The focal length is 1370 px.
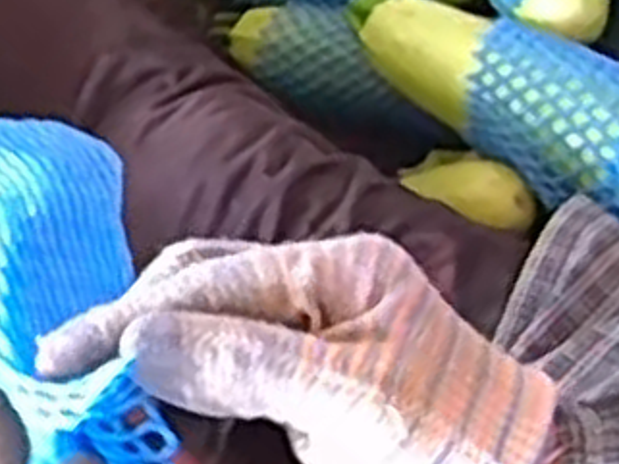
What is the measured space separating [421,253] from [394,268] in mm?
202

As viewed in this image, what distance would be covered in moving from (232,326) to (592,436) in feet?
0.356

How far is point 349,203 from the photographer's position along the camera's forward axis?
61.2 cm

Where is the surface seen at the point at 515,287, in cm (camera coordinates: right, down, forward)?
(8.7, 2.4, 57.9)

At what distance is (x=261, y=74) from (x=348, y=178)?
243 mm

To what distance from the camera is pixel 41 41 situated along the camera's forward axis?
29.77 inches

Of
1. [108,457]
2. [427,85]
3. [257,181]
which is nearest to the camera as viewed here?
[108,457]

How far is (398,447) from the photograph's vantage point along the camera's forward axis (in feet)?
1.204

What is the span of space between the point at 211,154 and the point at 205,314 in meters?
0.252

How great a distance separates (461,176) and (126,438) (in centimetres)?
34.9

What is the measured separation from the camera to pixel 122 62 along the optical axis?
2.234 feet

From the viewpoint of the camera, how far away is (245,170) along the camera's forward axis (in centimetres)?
61.3

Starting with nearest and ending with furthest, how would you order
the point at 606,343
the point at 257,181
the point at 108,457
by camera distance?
the point at 108,457 < the point at 606,343 < the point at 257,181

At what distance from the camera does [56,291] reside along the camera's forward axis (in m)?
0.408

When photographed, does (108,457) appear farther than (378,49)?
No

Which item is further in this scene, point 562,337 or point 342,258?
point 562,337

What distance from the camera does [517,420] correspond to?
384 mm

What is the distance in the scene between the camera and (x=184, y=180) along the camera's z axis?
626 millimetres

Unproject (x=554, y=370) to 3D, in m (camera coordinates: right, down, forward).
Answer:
(0.097, 0.055, 0.545)

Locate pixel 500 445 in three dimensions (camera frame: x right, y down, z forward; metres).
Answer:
(0.052, 0.059, 0.376)

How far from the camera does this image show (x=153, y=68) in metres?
0.672

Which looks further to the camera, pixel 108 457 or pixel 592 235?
pixel 592 235
